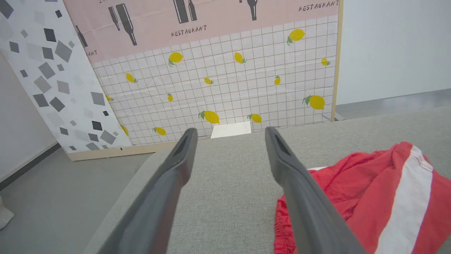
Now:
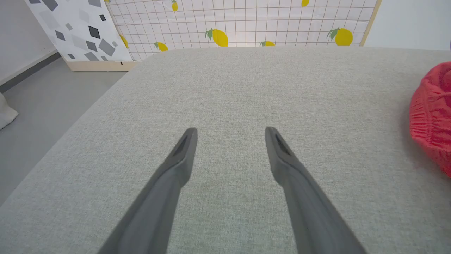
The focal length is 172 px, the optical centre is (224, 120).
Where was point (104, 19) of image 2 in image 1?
[107, 114]
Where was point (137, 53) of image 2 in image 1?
[137, 138]
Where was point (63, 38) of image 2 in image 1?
[66, 133]
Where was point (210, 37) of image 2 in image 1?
[202, 117]
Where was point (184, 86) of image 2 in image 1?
[192, 192]
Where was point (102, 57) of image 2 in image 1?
[103, 146]
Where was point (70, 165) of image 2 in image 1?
out of view
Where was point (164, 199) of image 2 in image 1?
on the gripper
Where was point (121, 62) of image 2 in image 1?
[121, 148]
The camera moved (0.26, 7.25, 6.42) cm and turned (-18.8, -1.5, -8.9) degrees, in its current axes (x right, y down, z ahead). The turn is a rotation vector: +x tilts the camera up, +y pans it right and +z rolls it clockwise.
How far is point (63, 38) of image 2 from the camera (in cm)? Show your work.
In image 1: (66, 133)
Lens distortion: too large to triangulate
Depth by eye ~ 106.3 cm
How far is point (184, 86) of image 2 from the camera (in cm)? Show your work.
In image 1: (192, 192)
Lens distortion: small
With the camera's turn undone = (192, 192) rotated by (18.8, 1.5, 8.9) degrees = (193, 127)
Parallax in y = 127 - 86 = 41 px
Pixels from centre = 127 - 120 = 7 px
Depth = (focal length * move down - pixels from centre * move ahead) / parallax = (172 * 7.25 - 7 * 6.42) / 41 = (1247 - 44.94) / 41 = 1202.06 / 41 = 29.3 cm
